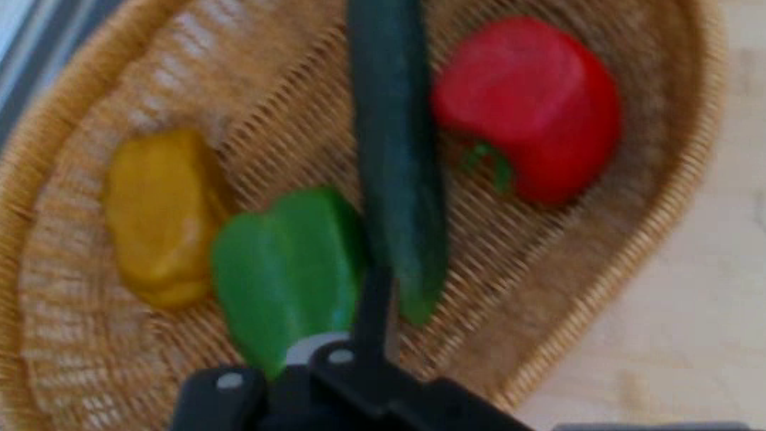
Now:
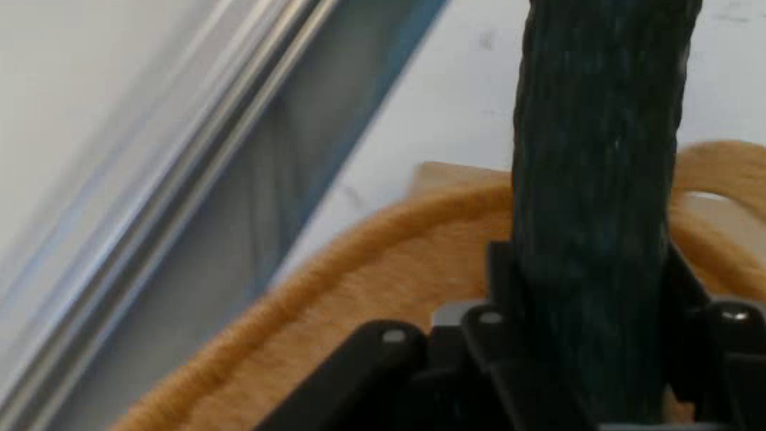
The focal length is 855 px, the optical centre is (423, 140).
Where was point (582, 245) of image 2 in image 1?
moved
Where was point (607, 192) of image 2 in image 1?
moved
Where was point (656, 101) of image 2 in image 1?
moved
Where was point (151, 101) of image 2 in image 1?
out of view
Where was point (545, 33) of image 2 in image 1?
moved
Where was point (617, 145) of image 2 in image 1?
moved
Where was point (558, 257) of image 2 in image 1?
moved
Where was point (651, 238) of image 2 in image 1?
moved
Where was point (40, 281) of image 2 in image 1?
out of view
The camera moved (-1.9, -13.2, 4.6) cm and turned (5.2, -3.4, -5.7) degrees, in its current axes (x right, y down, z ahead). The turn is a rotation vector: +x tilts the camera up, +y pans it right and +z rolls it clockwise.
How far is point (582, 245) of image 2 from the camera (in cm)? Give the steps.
Same point in image 1: it moved, so can't triangulate
Estimated depth ≈ 15.5 cm
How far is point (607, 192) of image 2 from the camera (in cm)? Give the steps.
Same point in image 1: it moved, so can't triangulate
Estimated depth ≈ 15.2 cm
